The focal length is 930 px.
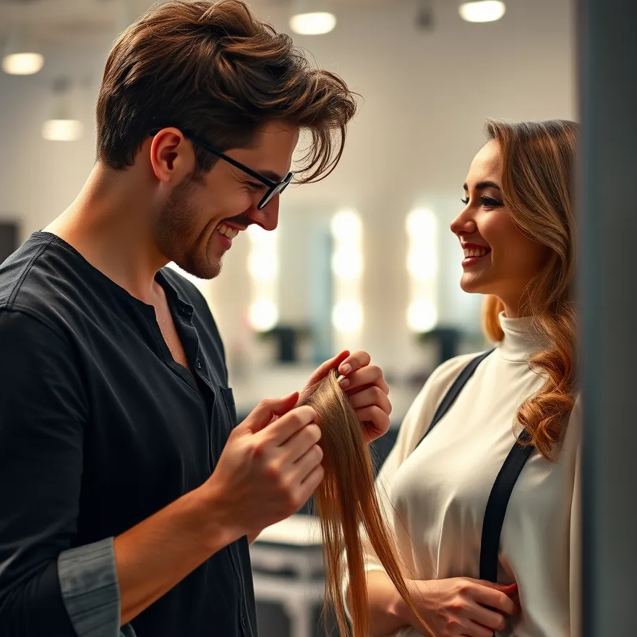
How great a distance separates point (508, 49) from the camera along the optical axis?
554 centimetres

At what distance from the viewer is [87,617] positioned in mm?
1016

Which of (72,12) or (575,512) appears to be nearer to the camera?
(575,512)

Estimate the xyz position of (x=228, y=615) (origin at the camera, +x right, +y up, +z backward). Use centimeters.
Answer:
(-13, -42, -130)

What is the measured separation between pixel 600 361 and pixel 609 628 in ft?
0.63

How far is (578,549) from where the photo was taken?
132 cm

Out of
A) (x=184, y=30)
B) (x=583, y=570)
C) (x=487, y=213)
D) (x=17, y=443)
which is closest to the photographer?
(x=583, y=570)

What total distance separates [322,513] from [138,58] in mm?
737

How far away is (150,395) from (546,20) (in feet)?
16.1

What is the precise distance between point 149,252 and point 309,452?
392 mm

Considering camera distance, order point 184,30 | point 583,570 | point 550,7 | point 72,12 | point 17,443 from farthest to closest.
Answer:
point 72,12 > point 550,7 > point 184,30 > point 17,443 > point 583,570

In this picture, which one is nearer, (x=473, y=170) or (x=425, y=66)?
(x=473, y=170)

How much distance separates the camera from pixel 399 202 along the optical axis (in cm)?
606

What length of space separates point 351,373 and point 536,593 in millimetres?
433

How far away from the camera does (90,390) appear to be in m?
1.13

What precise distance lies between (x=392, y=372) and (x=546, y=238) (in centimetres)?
457

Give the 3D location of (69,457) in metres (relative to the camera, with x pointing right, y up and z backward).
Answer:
(-0.28, -0.16, -1.05)

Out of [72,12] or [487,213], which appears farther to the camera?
[72,12]

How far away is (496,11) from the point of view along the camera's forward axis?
4552 millimetres

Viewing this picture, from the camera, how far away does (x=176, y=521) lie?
3.48ft

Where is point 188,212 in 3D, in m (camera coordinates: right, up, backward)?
(-0.18, 0.15, -1.27)

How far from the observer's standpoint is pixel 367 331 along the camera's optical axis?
616 cm

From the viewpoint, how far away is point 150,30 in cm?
128
